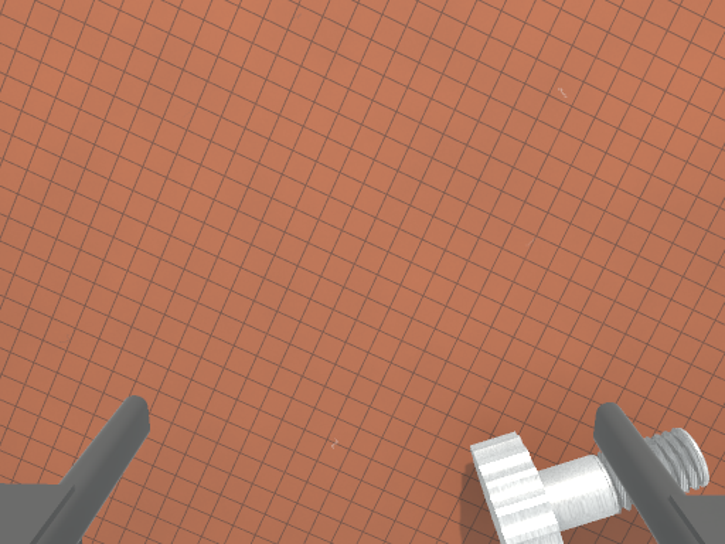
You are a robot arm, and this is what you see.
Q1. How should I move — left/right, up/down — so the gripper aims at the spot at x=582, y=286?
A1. Shift it 0.075 m to the right and 0.010 m up.

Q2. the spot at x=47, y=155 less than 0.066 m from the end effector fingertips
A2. no

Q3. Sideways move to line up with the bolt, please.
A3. About 0.063 m to the right, I think.

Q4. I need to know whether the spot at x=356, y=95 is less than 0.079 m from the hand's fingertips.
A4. no

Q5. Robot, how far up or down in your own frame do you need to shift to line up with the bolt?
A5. Estimate: 0.043 m down.

